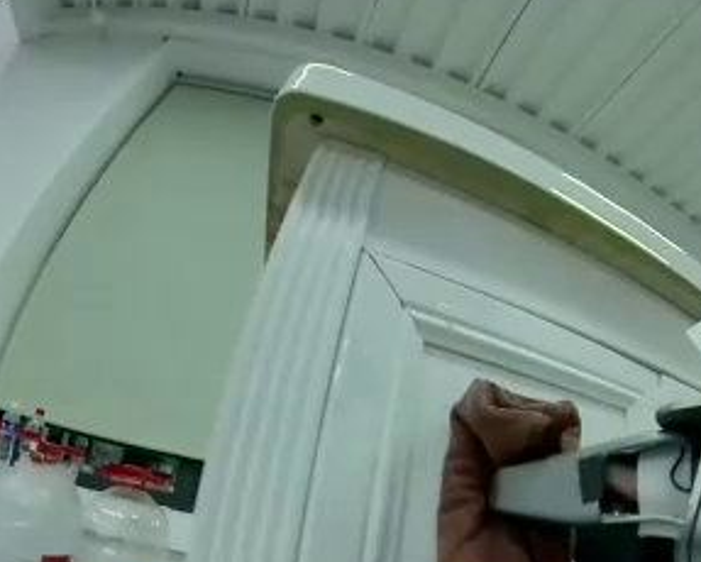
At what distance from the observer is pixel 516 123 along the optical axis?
2.153 metres

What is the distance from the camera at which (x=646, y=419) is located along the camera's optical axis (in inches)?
9.12

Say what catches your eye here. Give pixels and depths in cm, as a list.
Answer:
- cloth (477, 487): 16.0 cm

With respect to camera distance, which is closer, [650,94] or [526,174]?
[526,174]

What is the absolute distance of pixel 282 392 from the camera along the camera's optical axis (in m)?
0.185

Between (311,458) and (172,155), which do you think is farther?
(172,155)

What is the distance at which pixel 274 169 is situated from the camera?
13.03 inches

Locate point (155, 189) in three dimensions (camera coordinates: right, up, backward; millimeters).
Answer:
(-933, 470, -1800)

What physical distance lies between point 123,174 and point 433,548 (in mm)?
2166

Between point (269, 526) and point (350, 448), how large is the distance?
5.6 centimetres

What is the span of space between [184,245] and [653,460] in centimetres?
178.2

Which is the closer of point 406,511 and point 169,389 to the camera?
point 406,511

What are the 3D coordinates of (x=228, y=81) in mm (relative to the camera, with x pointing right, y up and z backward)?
(-748, 1221, -2270)

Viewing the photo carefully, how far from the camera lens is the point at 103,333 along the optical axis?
138.9 centimetres

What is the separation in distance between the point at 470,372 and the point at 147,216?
1837 mm

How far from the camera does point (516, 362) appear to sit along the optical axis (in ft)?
0.757

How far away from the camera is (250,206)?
181.9cm

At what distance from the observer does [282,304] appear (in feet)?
0.696
